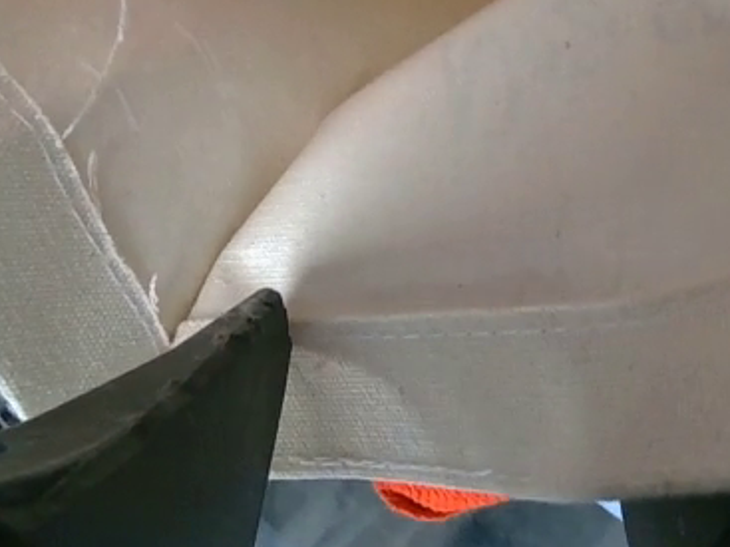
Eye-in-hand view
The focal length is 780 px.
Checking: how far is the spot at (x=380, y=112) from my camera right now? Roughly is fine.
Maybe 16 centimetres.
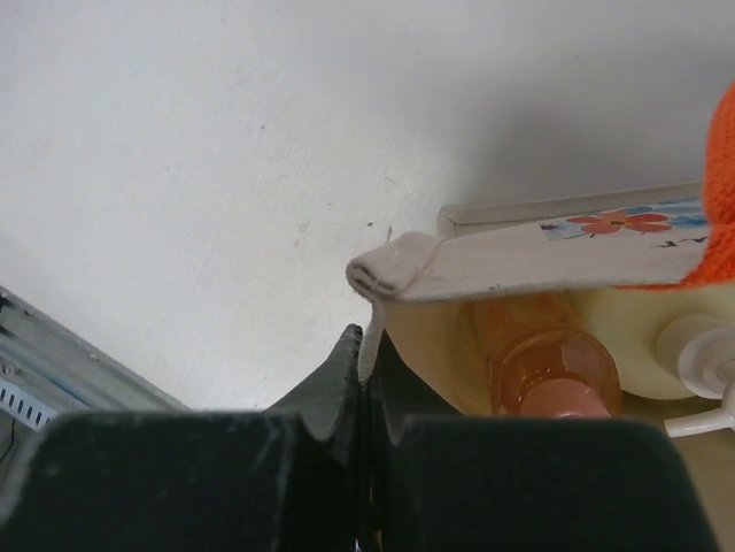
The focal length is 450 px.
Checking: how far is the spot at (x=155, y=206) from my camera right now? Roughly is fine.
Maybe 37 centimetres.
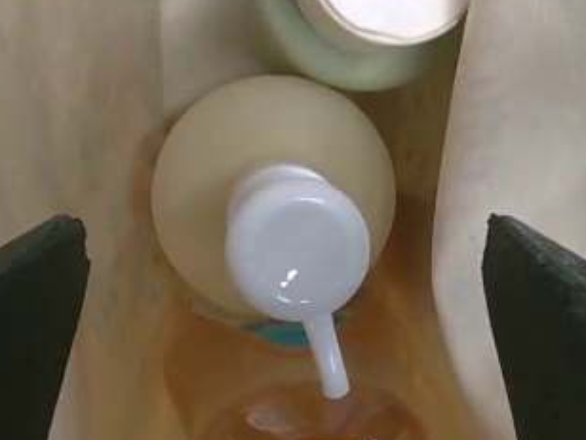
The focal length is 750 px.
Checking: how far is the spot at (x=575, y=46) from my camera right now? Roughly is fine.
Maybe 16 centimetres.
